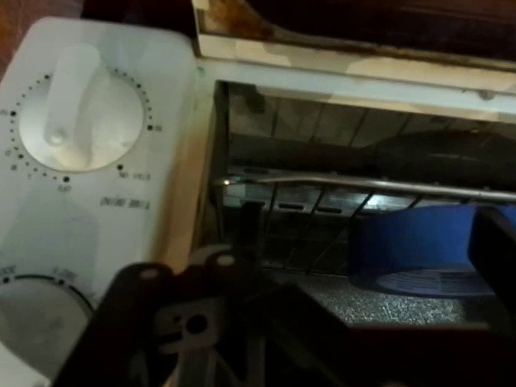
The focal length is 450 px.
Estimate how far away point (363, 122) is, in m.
0.223
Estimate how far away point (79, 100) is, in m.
0.137
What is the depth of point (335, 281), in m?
0.370
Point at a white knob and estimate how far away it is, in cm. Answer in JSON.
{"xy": [82, 111], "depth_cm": 13.8}
